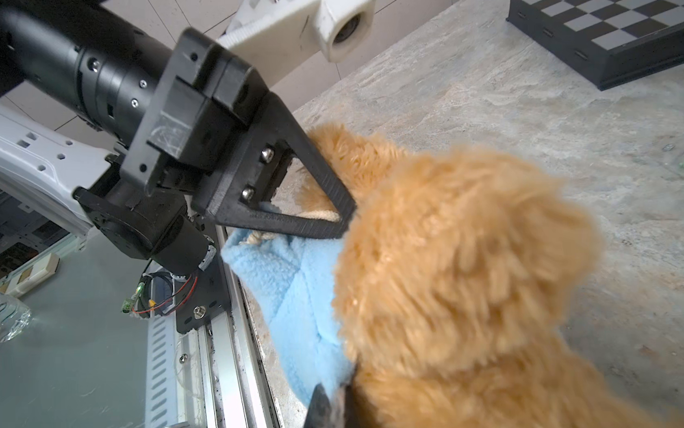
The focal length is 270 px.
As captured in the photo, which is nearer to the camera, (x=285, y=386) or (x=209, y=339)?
(x=285, y=386)

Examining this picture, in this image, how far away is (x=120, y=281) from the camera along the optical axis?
421 millimetres

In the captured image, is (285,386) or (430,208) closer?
(430,208)

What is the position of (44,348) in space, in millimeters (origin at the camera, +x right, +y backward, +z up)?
(-460, -379, -192)

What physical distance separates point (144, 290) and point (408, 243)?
435 millimetres

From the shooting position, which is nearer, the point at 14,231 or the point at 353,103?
the point at 353,103

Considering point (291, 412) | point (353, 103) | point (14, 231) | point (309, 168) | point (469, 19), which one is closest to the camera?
point (309, 168)

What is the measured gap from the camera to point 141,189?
0.112 m

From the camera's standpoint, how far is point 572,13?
397mm

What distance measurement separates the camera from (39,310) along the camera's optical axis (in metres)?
0.447

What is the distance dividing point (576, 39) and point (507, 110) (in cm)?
10.3

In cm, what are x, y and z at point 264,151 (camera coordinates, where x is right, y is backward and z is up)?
(-3.9, -13.7, 2.8)

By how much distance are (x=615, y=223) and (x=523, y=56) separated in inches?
11.53

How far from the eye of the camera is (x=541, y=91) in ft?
1.249

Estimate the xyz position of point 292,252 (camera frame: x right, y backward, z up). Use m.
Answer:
(-0.028, -0.147, -0.020)

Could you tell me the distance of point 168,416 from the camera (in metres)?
0.254

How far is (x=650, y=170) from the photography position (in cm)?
27.1

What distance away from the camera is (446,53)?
20.39 inches

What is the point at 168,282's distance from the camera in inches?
15.29

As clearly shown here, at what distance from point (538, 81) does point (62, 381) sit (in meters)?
0.736

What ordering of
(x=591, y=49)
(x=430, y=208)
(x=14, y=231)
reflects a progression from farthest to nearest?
(x=14, y=231) → (x=591, y=49) → (x=430, y=208)

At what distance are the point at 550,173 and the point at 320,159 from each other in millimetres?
275

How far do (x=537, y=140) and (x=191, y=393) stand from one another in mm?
458
